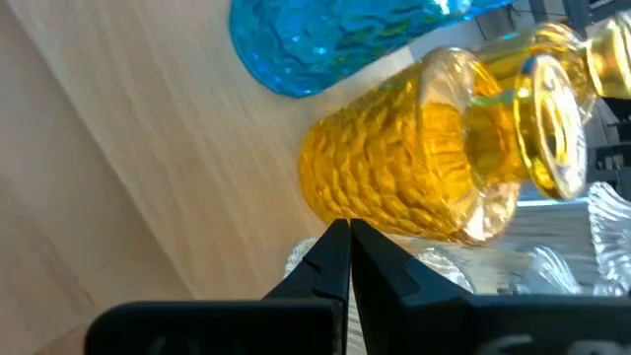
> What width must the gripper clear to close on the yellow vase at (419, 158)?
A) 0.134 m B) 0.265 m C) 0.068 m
C
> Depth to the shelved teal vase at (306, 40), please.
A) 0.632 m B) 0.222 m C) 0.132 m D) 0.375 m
C
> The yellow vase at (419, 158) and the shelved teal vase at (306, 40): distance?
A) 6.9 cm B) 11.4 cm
A
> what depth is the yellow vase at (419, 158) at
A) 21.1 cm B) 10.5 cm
B
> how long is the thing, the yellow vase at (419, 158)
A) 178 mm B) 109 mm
B
